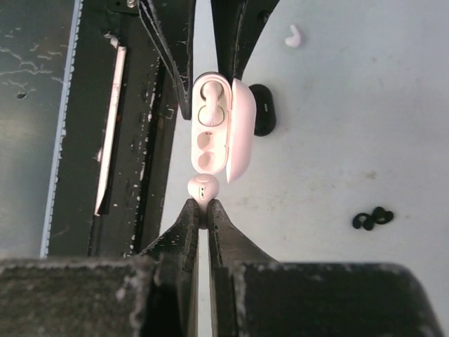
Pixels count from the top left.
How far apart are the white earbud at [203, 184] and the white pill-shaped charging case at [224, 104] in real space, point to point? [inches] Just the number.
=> 2.6
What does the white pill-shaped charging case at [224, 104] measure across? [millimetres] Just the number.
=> 39
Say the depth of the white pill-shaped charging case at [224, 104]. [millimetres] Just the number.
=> 188
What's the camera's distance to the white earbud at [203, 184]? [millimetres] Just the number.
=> 145
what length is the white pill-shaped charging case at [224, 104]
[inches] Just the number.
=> 2.3
